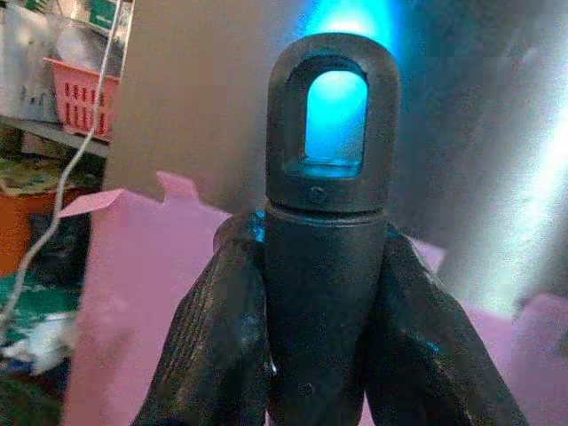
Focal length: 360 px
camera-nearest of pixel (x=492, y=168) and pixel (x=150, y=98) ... Pixel (x=492, y=168).
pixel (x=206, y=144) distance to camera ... 12.3 inches.
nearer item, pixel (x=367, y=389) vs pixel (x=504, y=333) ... Pixel (x=367, y=389).
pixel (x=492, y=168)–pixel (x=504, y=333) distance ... 4.7 inches.
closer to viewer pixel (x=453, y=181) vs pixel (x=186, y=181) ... Pixel (x=453, y=181).
